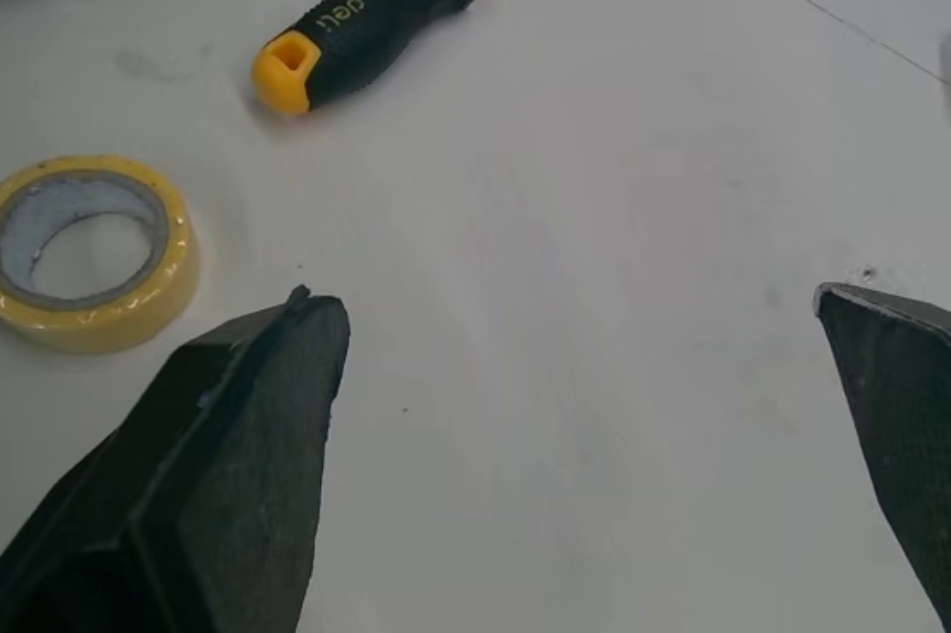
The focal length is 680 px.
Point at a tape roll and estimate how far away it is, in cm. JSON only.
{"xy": [36, 202], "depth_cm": 17.4}
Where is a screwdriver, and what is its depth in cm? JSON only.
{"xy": [343, 45], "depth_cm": 20.8}
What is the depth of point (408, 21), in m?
0.226
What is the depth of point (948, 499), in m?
0.070
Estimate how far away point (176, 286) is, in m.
0.176
